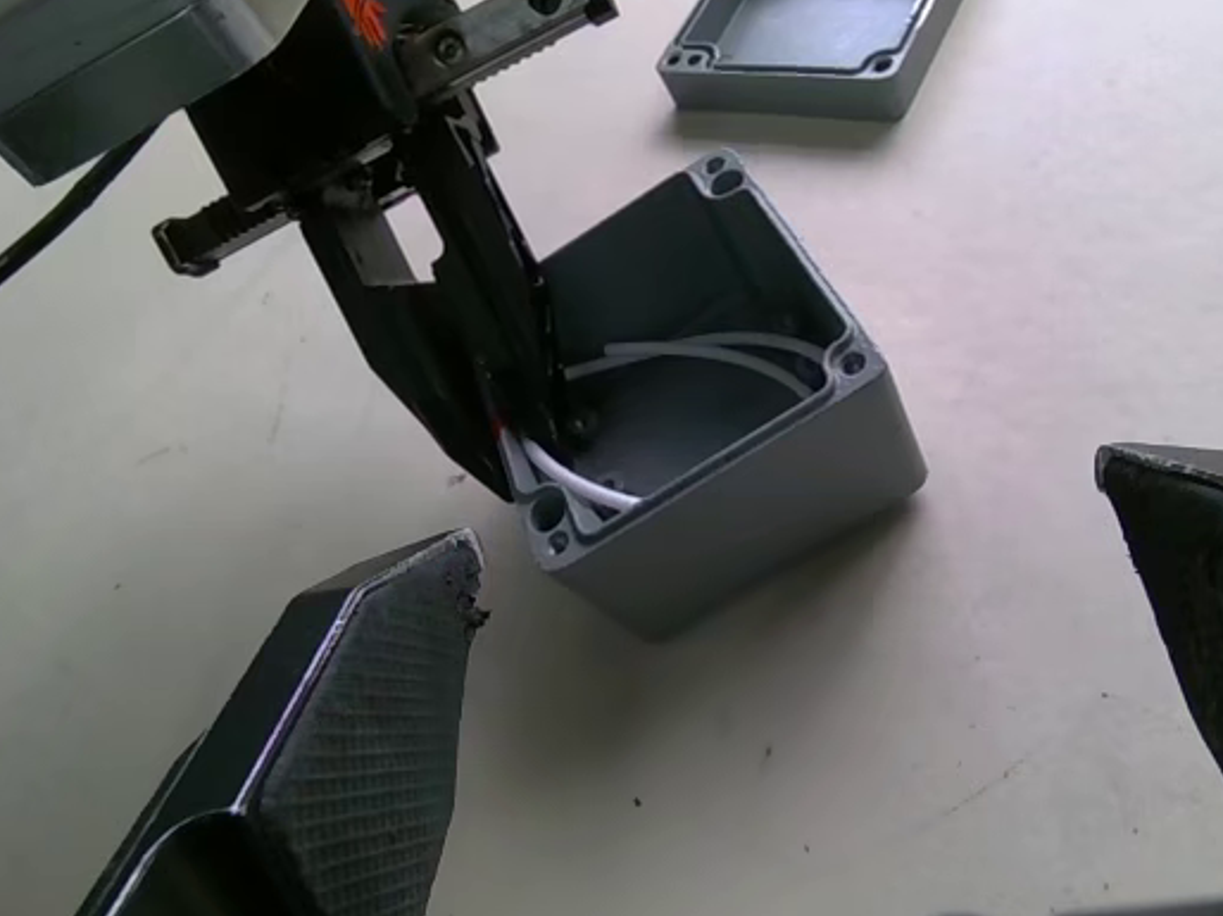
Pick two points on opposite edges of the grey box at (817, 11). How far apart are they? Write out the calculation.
Real size: about 7.9 cm
Edge pixels: (693, 11), (955, 11)
Size in the image = 955 - 693 = 262 px
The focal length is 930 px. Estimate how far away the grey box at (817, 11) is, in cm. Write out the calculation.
Depth = focal length * real size / size in the image = 930 * 7.9 / 262 = 28.0 cm
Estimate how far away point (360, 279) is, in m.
0.184
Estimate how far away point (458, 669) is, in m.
0.099
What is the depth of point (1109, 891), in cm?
14.8
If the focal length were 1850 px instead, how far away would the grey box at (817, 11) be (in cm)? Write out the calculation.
Depth = focal length * real size / size in the image = 1850 * 7.9 / 262 = 55.8 cm
